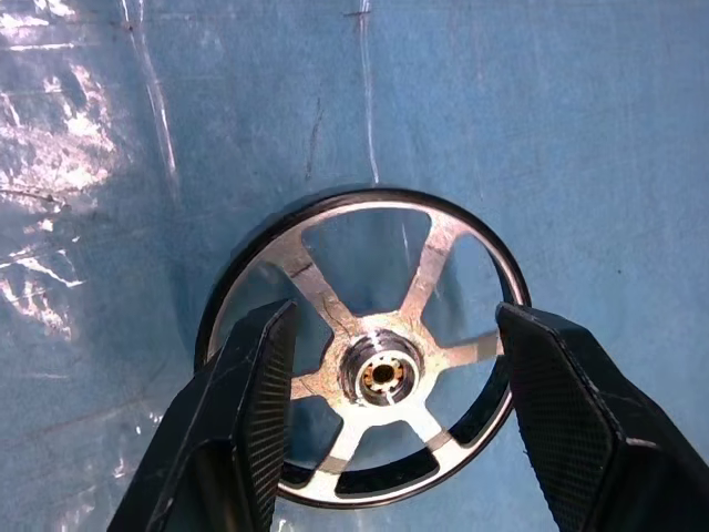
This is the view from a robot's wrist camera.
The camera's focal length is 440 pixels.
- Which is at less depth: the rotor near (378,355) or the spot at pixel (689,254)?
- The rotor near (378,355).
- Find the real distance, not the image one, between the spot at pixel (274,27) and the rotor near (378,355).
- 8.8 centimeters.
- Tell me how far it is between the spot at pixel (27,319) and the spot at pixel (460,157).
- 12.4 centimeters.
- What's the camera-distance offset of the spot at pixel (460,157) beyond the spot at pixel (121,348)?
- 3.4 centimeters.
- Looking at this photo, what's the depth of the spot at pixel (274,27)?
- 11.2 centimeters.
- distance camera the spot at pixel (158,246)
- 10.6 centimeters.
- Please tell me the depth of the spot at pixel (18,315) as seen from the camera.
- 9.6 centimeters.
